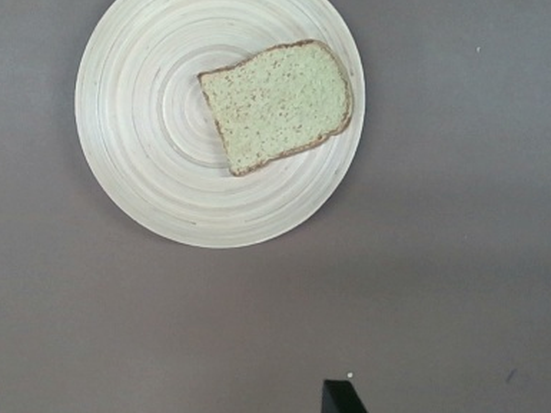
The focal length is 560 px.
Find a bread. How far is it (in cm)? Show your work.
Location: (279, 103)
Opposite edges: (216, 126), (348, 78)
Size in pixels = sqrt((348 - 216)**2 + (126 - 78)**2) = 140 px
Real size ~ 14.3 cm
Depth = focal length * real size / size in pixels = 560 * 14.3 / 140 = 57.2 cm
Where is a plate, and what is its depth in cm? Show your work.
Location: (203, 12)
Opposite edges: (76, 100), (364, 100)
Size in pixels = 364 - 76 = 288 px
Real size ~ 30.1 cm
Depth = focal length * real size / size in pixels = 560 * 30.1 / 288 = 58.5 cm
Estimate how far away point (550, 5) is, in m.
0.587
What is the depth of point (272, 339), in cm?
65.4
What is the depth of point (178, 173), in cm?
61.5
